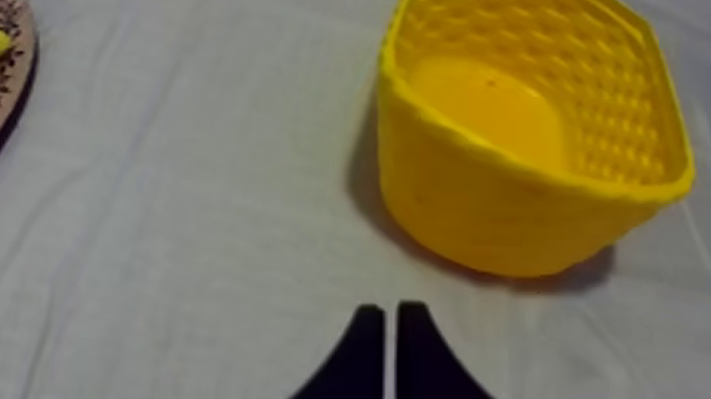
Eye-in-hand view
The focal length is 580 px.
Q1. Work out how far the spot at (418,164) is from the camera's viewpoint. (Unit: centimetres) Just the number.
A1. 27.7

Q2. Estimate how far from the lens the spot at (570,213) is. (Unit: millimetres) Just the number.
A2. 265

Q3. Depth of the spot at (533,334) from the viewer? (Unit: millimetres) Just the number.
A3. 313

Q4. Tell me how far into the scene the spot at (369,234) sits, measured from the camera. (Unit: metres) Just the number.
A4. 0.325

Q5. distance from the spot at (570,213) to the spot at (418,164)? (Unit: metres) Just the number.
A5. 0.078

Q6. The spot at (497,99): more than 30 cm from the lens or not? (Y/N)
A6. Y.

